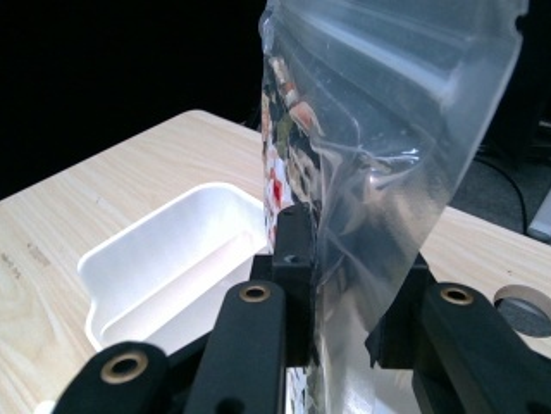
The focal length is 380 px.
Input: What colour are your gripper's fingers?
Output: My gripper's fingers are black.
Input: Tell me how far it is between the tray near (171, 250) and point (229, 342). Tell me briefly.
Output: About 25.4 cm apart.
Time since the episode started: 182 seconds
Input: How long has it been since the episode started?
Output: 182 seconds
Input: Is the tray near (171, 250) at less than 10 cm from the camera?
Output: No
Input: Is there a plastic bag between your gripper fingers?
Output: Yes, a partly clear plastic bag is between my gripper fingers.
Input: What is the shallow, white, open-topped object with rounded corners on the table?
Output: It is a white plastic tray.
